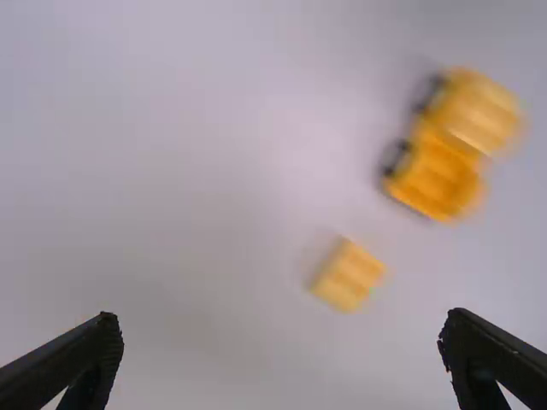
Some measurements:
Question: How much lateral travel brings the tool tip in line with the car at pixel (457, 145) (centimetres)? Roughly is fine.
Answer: Maybe 11 cm to the right.

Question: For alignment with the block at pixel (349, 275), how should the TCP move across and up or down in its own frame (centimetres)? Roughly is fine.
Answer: Move 5 cm to the right and 7 cm down.

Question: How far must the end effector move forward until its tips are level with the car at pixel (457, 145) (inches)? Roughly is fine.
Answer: Something like 6 in.

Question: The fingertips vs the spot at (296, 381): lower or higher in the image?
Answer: The fingertips are higher in the image.

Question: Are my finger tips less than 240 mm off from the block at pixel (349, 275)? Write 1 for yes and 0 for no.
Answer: 1

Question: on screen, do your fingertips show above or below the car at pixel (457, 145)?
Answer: The fingertips appear below the car at pixel (457, 145) in the image.

